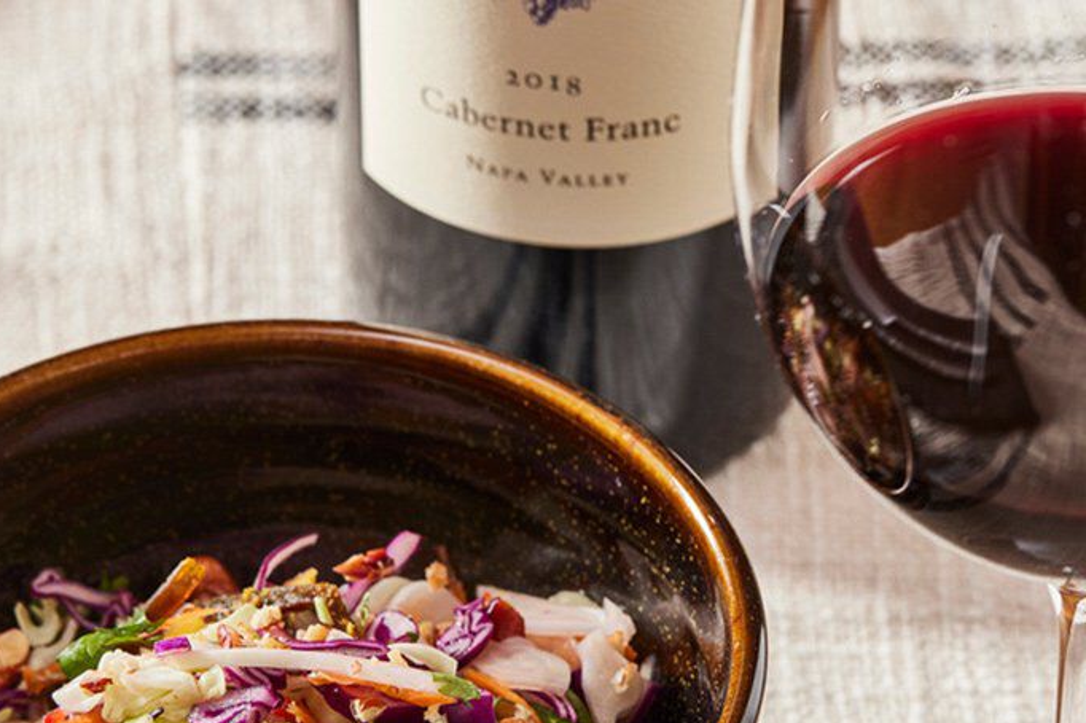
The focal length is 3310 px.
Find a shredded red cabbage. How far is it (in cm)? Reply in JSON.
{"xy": [83, 599], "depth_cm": 54.9}
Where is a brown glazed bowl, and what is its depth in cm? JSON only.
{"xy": [252, 492], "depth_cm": 55.6}
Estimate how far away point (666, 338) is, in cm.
59.7
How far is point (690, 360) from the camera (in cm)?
60.2
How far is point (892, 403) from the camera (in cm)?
44.7
